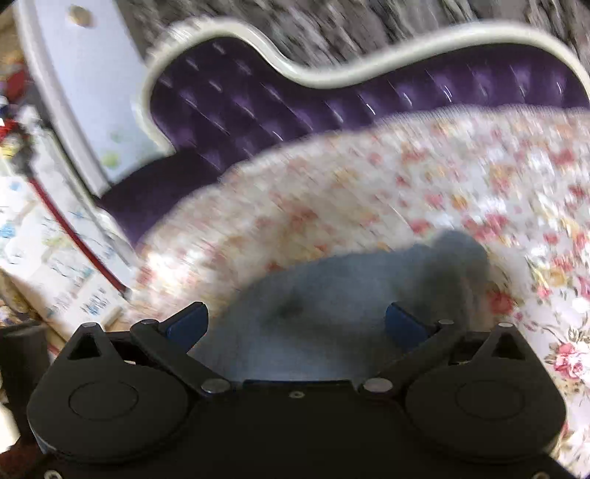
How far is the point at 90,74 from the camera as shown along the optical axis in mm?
612

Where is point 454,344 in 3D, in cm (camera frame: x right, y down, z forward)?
(4.9, 3.2, 7.2)

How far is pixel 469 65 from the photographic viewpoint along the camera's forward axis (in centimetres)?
38.5

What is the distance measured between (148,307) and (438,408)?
1.669ft

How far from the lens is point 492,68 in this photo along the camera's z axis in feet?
1.174

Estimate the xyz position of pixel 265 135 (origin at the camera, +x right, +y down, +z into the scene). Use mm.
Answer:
(-90, -297, 720)

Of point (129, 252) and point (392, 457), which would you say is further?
point (129, 252)

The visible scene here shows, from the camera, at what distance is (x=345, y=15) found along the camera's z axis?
0.491m

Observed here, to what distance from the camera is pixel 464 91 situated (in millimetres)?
419

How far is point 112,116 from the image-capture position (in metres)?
0.712

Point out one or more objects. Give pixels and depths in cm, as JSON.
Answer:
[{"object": "white panel", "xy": [92, 92], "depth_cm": 63.7}]

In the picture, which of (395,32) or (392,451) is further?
(395,32)

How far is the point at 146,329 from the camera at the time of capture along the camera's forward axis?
0.266ft

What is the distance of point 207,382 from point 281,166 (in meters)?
0.573

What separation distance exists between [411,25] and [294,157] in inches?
16.33

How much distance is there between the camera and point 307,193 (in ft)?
1.385

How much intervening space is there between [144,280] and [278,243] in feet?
1.148

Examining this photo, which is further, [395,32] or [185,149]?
[185,149]
